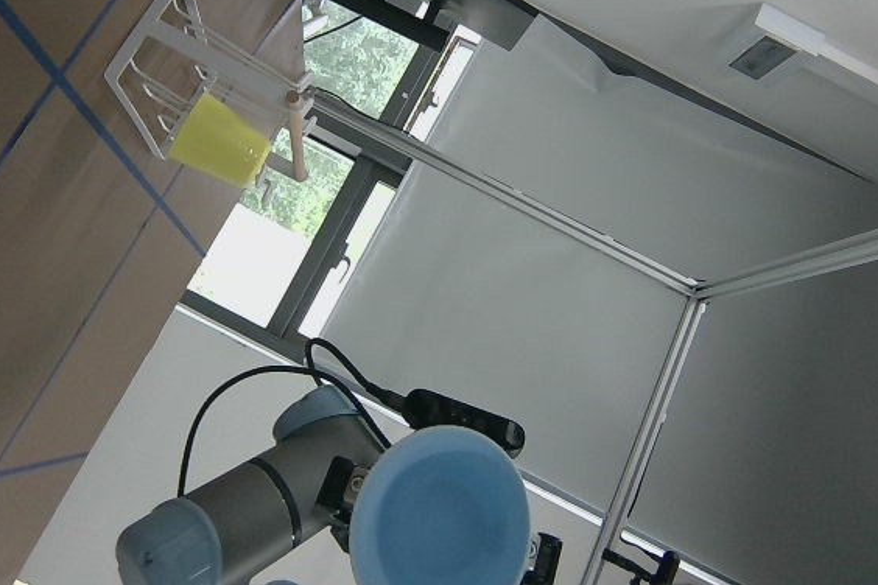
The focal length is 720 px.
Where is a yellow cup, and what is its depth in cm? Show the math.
Pixel: (218, 143)
Endpoints: (183, 123), (262, 162)
Span in pixels = sqrt((262 - 183)^2 + (162 - 123)^2) = 88 px
Physical span ≈ 8.3 cm
Depth = focal length * physical span / span in pixels = 720 * 8.3 / 88 = 67.9 cm
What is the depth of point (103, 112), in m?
0.721
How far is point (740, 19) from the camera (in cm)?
257.4
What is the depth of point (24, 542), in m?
1.167
